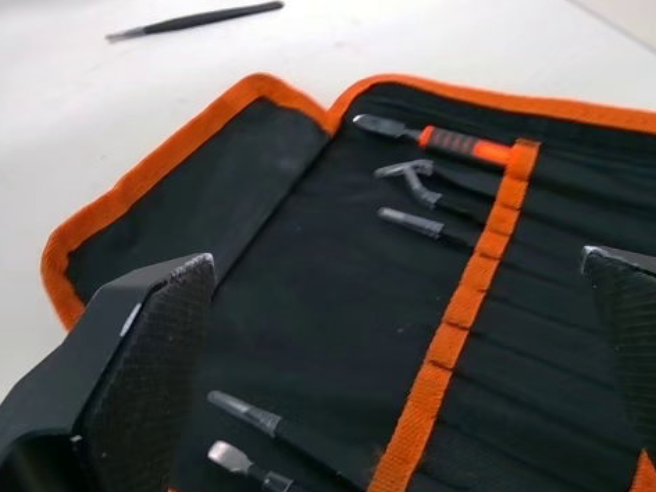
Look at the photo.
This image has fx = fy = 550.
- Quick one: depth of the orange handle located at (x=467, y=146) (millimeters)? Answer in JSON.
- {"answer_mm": 226}
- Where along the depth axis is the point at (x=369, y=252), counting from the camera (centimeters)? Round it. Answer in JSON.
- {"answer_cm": 20}
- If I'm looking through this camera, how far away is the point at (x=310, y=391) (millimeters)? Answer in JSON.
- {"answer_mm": 167}
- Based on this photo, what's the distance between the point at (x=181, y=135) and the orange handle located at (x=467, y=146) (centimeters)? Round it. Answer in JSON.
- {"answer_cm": 12}
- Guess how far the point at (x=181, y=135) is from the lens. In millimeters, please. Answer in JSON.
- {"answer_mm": 230}
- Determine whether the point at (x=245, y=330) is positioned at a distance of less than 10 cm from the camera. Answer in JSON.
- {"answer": false}
